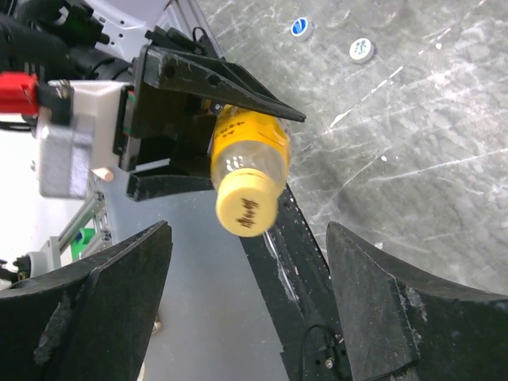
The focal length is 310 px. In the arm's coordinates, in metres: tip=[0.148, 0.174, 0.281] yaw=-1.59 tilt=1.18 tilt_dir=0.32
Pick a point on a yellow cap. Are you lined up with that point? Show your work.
Yellow cap: at (246, 206)
Going straight down, the gripper lands at: (254, 228)
Error right in the picture ≈ 0.000 m
Error up in the picture ≈ 0.010 m
Picture right, in the arm's axes = (cos(yaw), sin(yaw)) = (cos(-1.59), sin(-1.59)) = (-0.019, -1.000)
Picture up, in the arm's axes = (-sin(yaw), cos(yaw)) = (1.000, -0.019)
Move = error right × picture right + error up × picture up = 0.000 × (-0.019, -1.000) + 0.010 × (1.000, -0.019) = (0.010, 0.000) m
Target = tip + move = (0.148, 0.174) + (0.010, 0.000) = (0.158, 0.174) m
Length of the move = √(0.010² + 0.000²) = 0.010 m
Lined up (within 0.02 m)? 0.010 < 0.02, so yes
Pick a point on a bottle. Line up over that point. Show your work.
Bottle: at (249, 142)
Going straight down, the gripper lands at: (254, 228)
Error right in the picture ≈ -0.017 m
Error up in the picture ≈ 0.052 m
Picture right, in the arm's axes = (cos(yaw), sin(yaw)) = (cos(-1.59), sin(-1.59)) = (-0.019, -1.000)
Picture up, in the arm's axes = (-sin(yaw), cos(yaw)) = (1.000, -0.019)
Move = error right × picture right + error up × picture up = -0.017 × (-0.019, -1.000) + 0.052 × (1.000, -0.019) = (0.052, 0.016) m
Target = tip + move = (0.148, 0.174) + (0.052, 0.016) = (0.200, 0.190) m
Length of the move = √(0.052² + 0.016²) = 0.054 m
Lined up already (within 0.02 m)? 0.054 ≥ 0.02, so no
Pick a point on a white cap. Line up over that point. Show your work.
White cap: at (362, 49)
Going straight down, the gripper lands at: (254, 228)
Error right in the picture ≈ -0.032 m (as if seen from straight overhead; perspective puts the point's pixel right of the landing spot)
Error up in the picture ≈ 0.247 m
Picture right, in the arm's axes = (cos(yaw), sin(yaw)) = (cos(-1.59), sin(-1.59)) = (-0.019, -1.000)
Picture up, in the arm's axes = (-sin(yaw), cos(yaw)) = (1.000, -0.019)
Move = error right × picture right + error up × picture up = -0.032 × (-0.019, -1.000) + 0.247 × (1.000, -0.019) = (0.248, 0.027) m
Target = tip + move = (0.148, 0.174) + (0.248, 0.027) = (0.396, 0.201) m
Length of the move = √(0.248² + 0.027²) = 0.249 m
Lined up already (within 0.02 m)? 0.249 ≥ 0.02, so no
